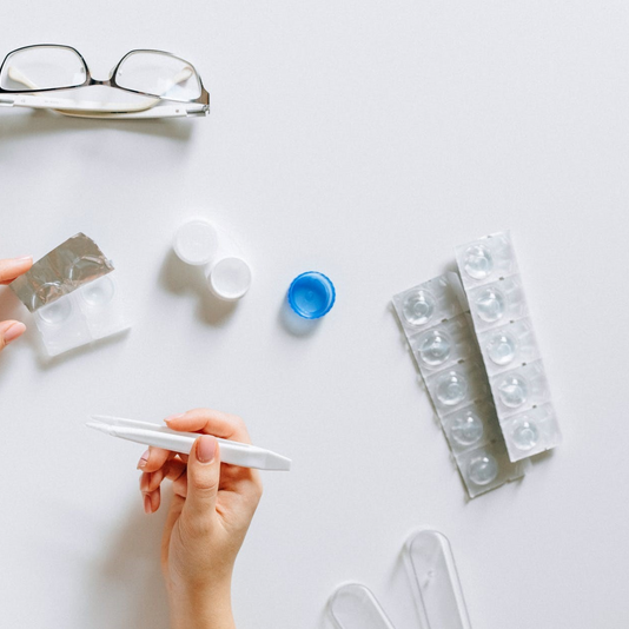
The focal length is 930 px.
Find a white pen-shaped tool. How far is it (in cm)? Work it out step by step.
Position in the image: (187, 441)
Edge pixels: (88, 422), (291, 467)
Size in pixels = √((291 - 88)² + (467 - 422)²) = 208 px
Physical size ≈ 11.9 cm
Depth = focal length · physical size / size in pixels = 930 · 11.9 / 208 = 53.2 cm
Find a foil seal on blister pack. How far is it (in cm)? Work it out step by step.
Position in the image: (61, 272)
Edge pixels: (18, 297), (100, 250)
Size in pixels = √((100 - 18)² + (297 - 250)²) = 95 px
Physical size ≈ 6.1 cm
Depth = focal length · physical size / size in pixels = 930 · 6.1 / 95 = 59.7 cm
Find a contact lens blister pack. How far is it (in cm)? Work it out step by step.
Position in the image: (457, 379)
Edge pixels: (424, 283), (492, 488)
Size in pixels = √((492 - 424)² + (488 - 283)²) = 216 px
Physical size ≈ 14.3 cm
Depth = focal length · physical size / size in pixels = 930 · 14.3 / 216 = 61.6 cm
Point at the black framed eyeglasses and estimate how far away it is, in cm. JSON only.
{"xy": [94, 95], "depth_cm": 60.6}
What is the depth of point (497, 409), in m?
0.606
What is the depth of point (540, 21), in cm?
61.8
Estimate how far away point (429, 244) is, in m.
0.615
